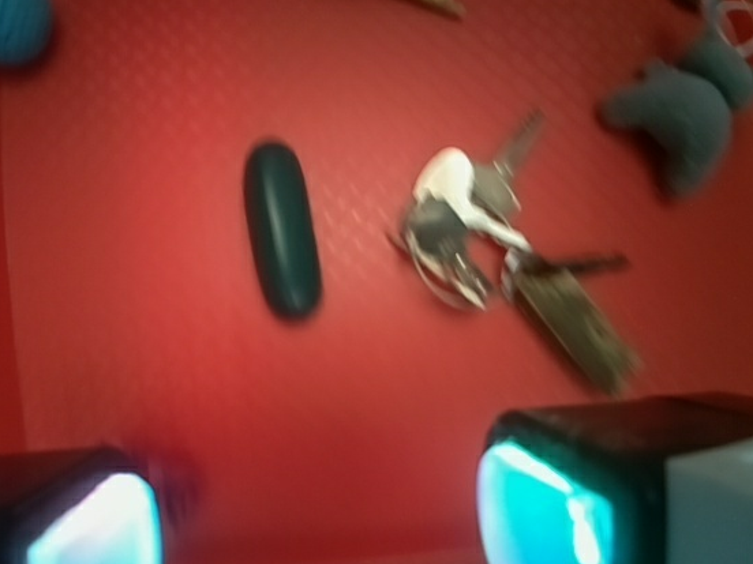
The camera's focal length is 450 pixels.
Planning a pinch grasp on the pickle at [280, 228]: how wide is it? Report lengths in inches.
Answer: It measures about 1.0 in.
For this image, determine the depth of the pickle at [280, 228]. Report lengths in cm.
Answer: Close to 17.5 cm.
